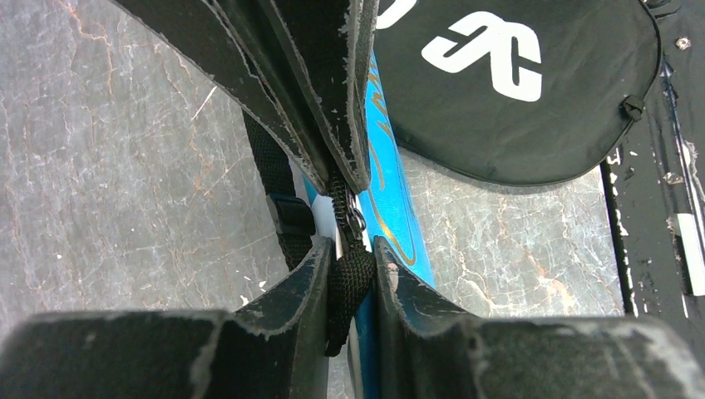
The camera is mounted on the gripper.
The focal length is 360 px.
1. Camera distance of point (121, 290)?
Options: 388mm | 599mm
388mm
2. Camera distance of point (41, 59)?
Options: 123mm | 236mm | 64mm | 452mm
452mm
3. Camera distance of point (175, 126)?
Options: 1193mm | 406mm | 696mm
406mm
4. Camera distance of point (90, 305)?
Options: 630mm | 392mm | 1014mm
392mm
